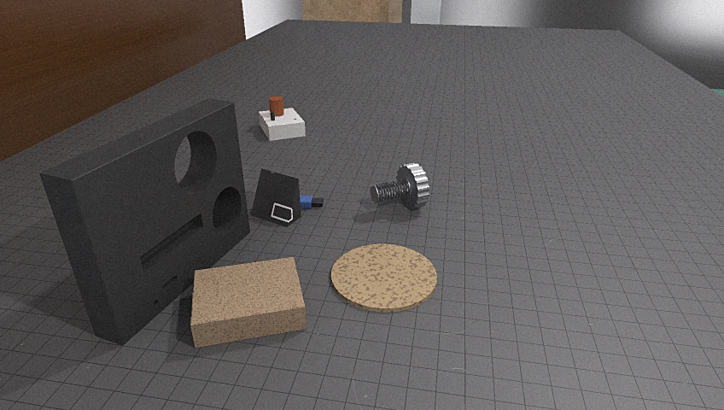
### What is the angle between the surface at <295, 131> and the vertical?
Around 0°

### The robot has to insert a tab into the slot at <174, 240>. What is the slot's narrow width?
Around 0.5 inches

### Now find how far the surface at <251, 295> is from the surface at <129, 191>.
Around 4.4 inches

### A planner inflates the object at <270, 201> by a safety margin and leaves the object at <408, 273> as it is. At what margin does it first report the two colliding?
Around 3.1 inches

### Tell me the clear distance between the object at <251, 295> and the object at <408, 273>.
Around 1.1 inches

